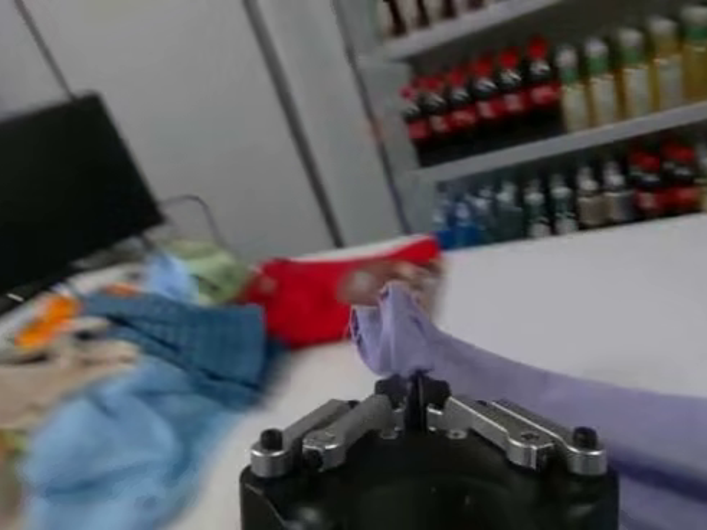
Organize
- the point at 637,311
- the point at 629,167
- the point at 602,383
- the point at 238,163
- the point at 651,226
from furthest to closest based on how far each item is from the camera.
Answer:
the point at 238,163 → the point at 629,167 → the point at 651,226 → the point at 637,311 → the point at 602,383

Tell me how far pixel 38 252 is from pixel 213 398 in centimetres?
88.8

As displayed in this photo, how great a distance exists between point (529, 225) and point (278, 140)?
1.298 metres

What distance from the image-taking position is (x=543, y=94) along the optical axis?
1.203 m

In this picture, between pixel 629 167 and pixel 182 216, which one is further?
pixel 182 216

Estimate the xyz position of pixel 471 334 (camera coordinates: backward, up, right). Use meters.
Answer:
(-0.463, -0.069, 0.117)

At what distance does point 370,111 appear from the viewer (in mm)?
1297

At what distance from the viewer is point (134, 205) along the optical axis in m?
1.143

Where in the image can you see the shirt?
(614,425)

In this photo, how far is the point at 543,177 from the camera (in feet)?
4.782

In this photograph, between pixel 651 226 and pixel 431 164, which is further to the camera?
pixel 431 164

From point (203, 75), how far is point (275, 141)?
43.2 centimetres

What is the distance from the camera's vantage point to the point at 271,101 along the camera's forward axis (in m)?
2.146

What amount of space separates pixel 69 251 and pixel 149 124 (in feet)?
4.905

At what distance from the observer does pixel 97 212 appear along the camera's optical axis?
3.739ft

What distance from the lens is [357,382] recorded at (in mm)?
459

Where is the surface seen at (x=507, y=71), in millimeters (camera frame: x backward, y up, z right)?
(-1223, 506, 405)

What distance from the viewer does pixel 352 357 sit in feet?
1.639
